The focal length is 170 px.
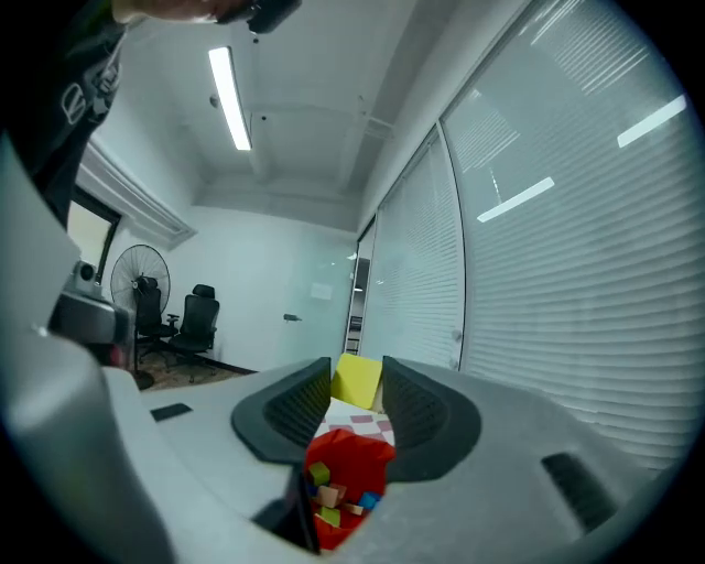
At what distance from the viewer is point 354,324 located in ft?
8.09

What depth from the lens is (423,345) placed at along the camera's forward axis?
2.210 ft

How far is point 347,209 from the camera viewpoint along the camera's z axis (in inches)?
109.14

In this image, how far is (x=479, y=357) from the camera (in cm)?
40.1

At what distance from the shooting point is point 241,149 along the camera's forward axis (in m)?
1.47

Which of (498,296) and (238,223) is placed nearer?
(498,296)

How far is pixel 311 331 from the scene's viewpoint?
2.24m

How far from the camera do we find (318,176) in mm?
2743

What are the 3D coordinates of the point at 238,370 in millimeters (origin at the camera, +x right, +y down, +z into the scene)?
(-1696, 1359, 1956)

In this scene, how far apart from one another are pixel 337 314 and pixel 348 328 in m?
0.28

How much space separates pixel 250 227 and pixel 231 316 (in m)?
1.41

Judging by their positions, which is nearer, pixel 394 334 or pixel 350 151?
pixel 394 334

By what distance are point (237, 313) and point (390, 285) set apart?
7.269 ft

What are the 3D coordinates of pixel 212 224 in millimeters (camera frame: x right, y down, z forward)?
(-2394, -907, 2218)

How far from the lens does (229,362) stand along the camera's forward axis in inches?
76.51

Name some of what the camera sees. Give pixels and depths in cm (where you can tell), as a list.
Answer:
- yellow block (358, 381): 10.0 cm
- red container (350, 476)

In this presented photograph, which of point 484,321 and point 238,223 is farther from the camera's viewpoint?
point 238,223

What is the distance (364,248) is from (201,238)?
8.996ft
